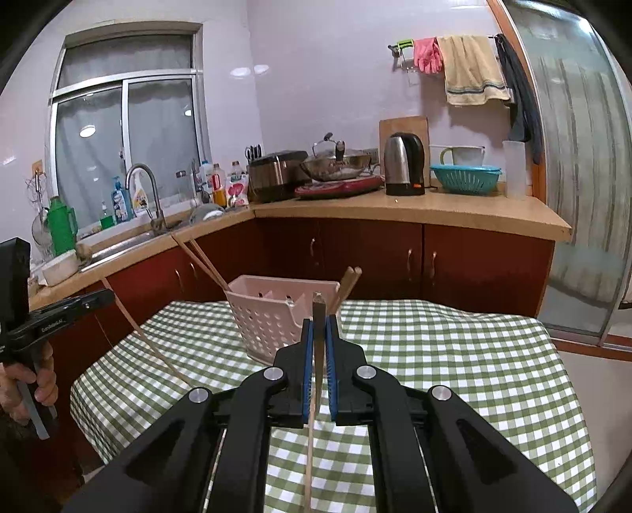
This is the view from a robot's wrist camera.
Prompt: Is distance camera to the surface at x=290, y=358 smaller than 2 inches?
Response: no

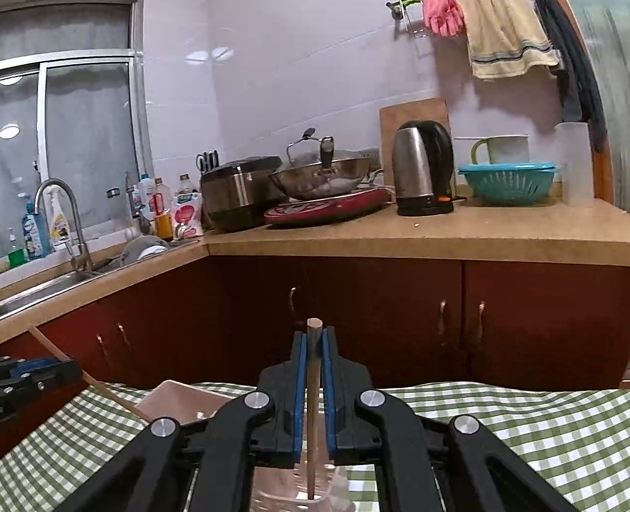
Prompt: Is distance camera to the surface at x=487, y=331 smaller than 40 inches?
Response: yes

